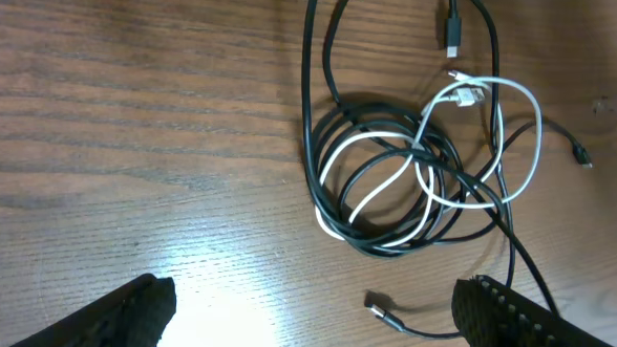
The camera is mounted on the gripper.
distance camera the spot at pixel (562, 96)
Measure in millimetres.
Roughly 318 millimetres.
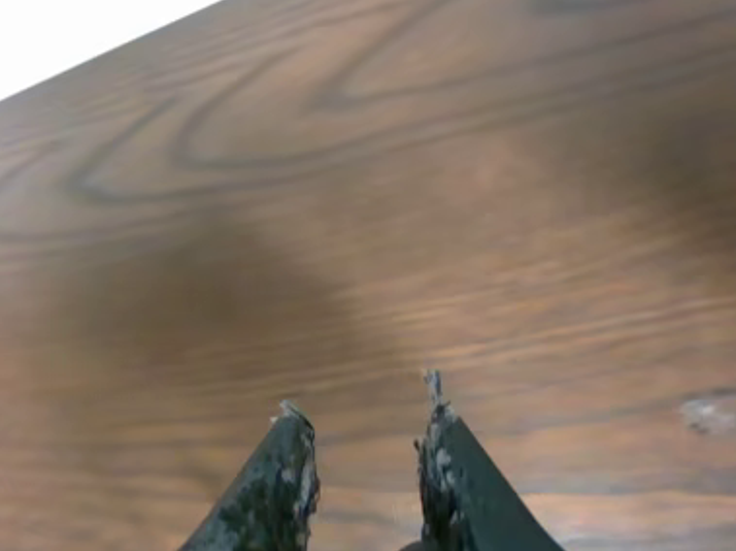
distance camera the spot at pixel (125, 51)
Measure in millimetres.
Roughly 458 millimetres.
